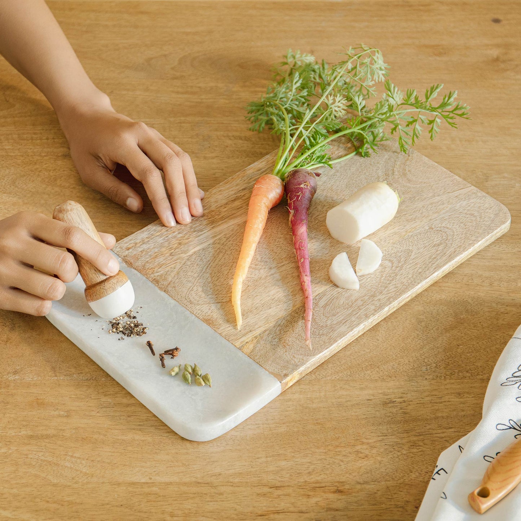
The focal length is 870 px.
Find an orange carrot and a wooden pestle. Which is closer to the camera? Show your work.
Orange carrot: pixel (254, 230), depth ~ 97.7 cm
Wooden pestle: pixel (87, 268), depth ~ 87.4 cm
Compare the depths: 87.4 < 97.7
Closer: wooden pestle
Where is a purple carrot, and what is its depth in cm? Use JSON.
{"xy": [298, 226], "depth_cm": 98.1}
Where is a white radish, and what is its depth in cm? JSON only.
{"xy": [362, 213], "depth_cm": 96.5}
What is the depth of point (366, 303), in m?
0.924
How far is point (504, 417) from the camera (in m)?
0.808
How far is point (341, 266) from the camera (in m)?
0.944
